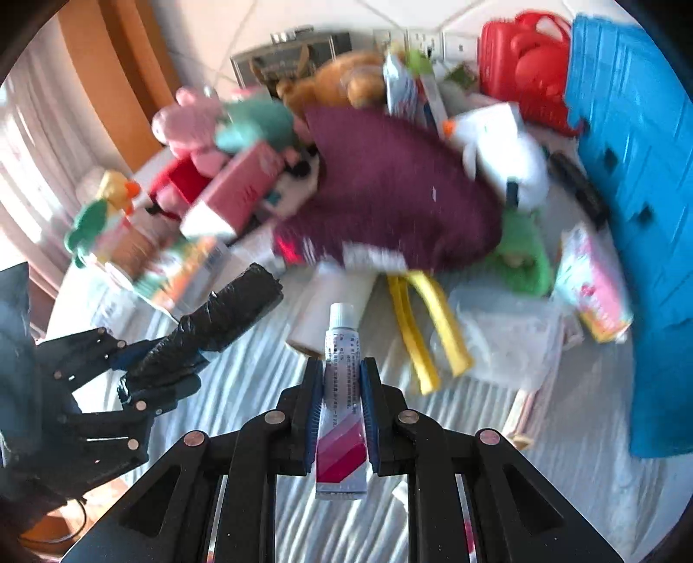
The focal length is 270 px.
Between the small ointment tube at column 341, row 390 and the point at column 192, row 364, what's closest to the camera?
the small ointment tube at column 341, row 390
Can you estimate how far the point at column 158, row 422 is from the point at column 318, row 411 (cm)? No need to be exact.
about 20 centimetres
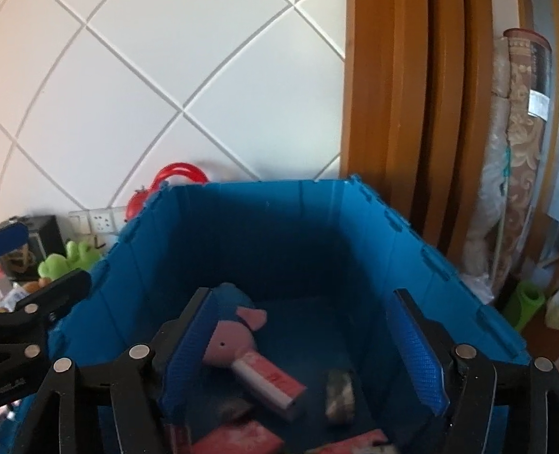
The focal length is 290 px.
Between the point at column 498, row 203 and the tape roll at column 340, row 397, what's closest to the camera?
the tape roll at column 340, row 397
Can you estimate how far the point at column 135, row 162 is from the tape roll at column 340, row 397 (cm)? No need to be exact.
about 74 centimetres
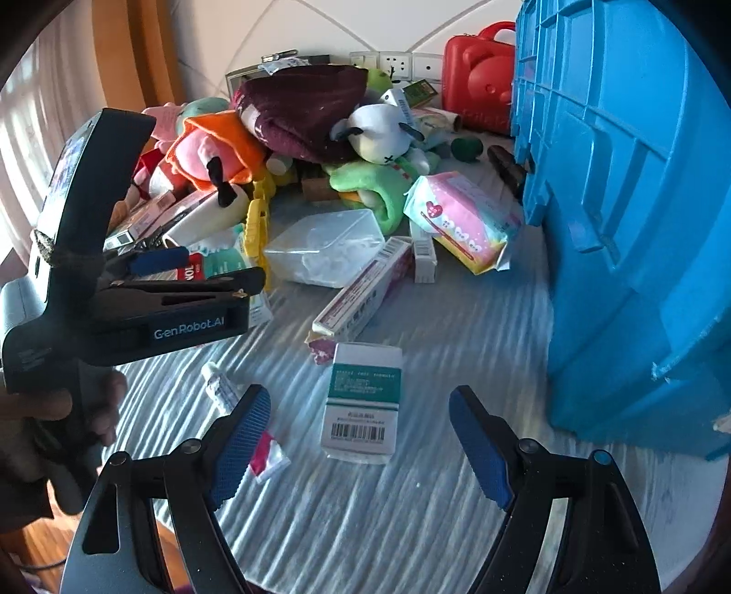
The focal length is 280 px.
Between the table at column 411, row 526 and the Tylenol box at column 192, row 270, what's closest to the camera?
the table
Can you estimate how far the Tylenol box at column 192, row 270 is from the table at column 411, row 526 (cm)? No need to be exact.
about 24 centimetres
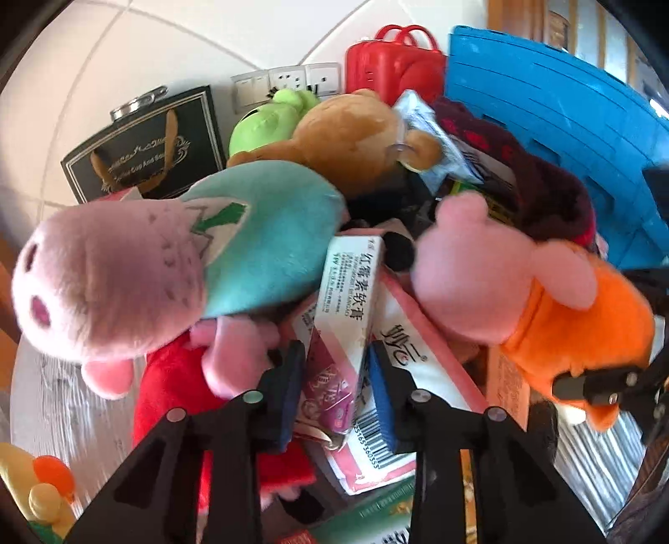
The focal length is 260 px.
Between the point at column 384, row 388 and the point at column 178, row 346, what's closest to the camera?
the point at column 384, row 388
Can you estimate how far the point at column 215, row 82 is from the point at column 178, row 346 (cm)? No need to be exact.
about 50 centimetres
